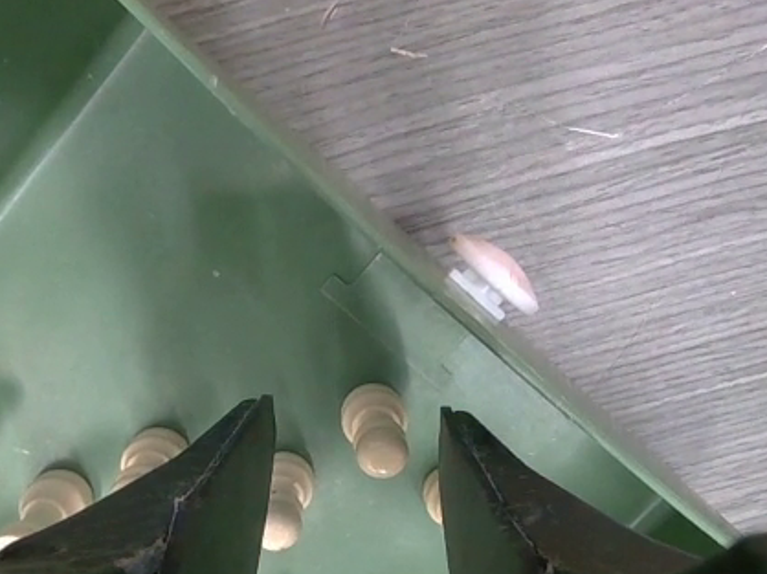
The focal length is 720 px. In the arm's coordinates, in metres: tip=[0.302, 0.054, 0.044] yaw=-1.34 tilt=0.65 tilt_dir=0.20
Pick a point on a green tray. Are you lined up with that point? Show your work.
Green tray: at (72, 248)
Spot straight below the gripper: (351, 389)
Error right in the picture ≈ -0.065 m
Error up in the picture ≈ 0.034 m
Picture right, in the arm's axes = (cos(yaw), sin(yaw)) = (cos(-1.34), sin(-1.34)) = (0.229, -0.973)
Picture up, in the arm's axes = (-sin(yaw), cos(yaw)) = (0.973, 0.229)
Move = error right × picture right + error up × picture up = -0.065 × (0.229, -0.973) + 0.034 × (0.973, 0.229) = (0.018, 0.071) m
Target = tip + move = (0.302, 0.054) + (0.018, 0.071) = (0.320, 0.125) m
Length of the move = √(0.018² + 0.071²) = 0.073 m
Lined up (within 0.02 m)? 0.073 ≥ 0.02, so no
